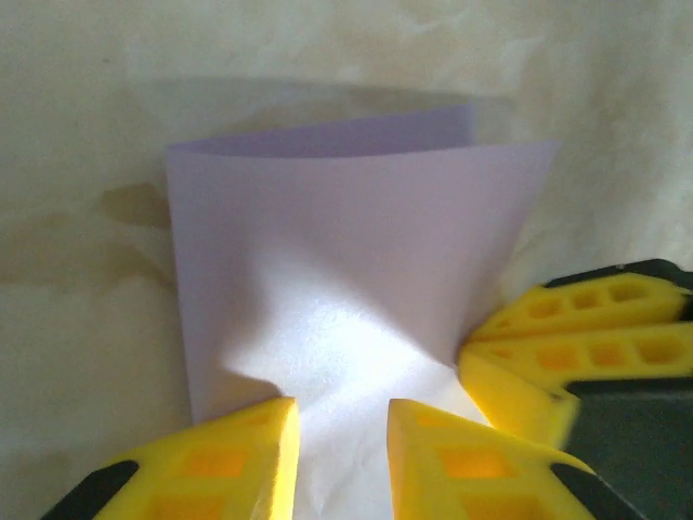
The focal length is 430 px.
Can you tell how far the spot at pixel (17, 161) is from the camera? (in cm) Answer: 6.1 cm
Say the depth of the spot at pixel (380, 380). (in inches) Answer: 4.6 in
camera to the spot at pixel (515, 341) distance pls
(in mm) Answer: 125 mm
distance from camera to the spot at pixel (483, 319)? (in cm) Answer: 14.2 cm
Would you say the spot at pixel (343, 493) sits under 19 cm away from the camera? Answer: yes
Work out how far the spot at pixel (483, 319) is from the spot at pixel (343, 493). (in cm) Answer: 7.0 cm
